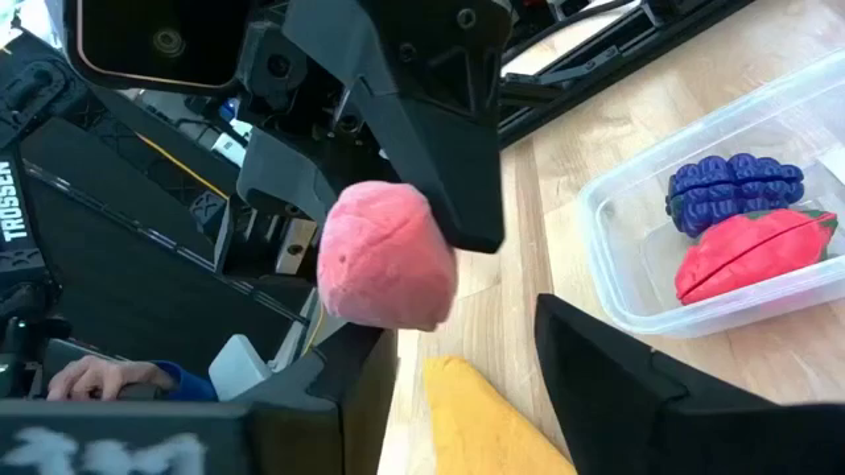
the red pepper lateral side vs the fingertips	right
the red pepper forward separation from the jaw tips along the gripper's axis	90 mm
